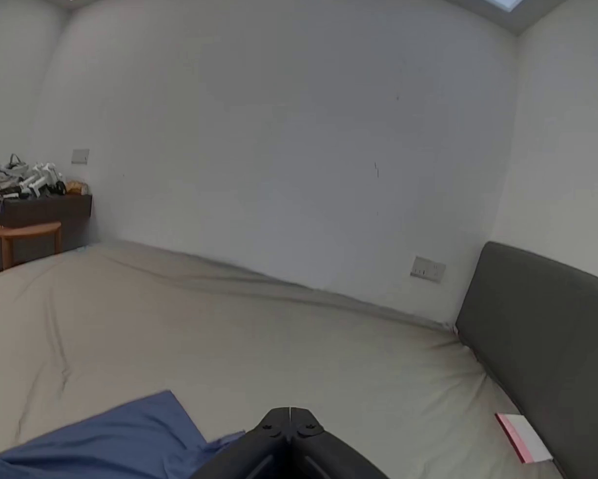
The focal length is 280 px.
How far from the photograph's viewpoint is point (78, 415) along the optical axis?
1.052 ft

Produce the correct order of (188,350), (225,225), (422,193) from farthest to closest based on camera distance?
(225,225)
(422,193)
(188,350)

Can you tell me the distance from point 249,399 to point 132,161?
1.48m

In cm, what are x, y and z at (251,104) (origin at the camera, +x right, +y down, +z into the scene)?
(-23.2, -68.8, 130.4)

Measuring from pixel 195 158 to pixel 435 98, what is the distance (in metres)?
1.25

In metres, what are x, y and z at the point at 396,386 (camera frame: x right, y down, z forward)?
(0.284, 0.405, 0.676)

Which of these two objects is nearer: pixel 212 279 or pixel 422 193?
pixel 212 279

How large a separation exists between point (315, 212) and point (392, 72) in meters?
0.84

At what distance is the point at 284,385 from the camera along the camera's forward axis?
0.59 metres

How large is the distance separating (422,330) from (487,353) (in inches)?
12.98

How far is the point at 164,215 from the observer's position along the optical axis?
141.8 cm

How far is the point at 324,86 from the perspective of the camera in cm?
125.9

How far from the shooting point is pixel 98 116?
54.80 inches

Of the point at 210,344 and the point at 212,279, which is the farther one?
the point at 212,279

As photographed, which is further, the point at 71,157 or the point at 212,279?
the point at 71,157

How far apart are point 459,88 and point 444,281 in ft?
3.38

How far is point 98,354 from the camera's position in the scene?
0.50m

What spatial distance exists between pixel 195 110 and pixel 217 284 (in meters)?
0.93

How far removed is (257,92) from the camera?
129.4 cm

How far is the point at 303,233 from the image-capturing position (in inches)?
53.28

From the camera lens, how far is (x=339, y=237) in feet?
4.39

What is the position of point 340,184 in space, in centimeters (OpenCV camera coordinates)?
(19.9, -26.6, 130.9)

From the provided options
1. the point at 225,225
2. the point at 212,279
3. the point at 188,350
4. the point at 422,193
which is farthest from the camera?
the point at 225,225
